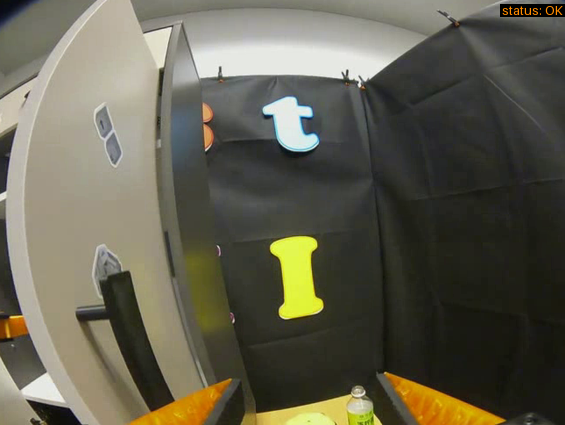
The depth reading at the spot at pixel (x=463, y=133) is 65.4 centimeters.
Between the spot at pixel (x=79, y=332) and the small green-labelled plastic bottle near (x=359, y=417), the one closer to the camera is the spot at pixel (x=79, y=332).
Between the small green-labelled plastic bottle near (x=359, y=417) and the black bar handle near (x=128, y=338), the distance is 63.6 centimeters.
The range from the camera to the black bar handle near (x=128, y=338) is 11.8 centimeters.
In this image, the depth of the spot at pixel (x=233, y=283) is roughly 92.9 centimeters.
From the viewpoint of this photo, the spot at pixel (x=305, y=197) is 104.6 centimeters away.
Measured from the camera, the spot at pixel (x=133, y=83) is 25.9 centimeters away.
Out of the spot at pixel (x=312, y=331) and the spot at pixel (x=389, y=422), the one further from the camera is the spot at pixel (x=312, y=331).
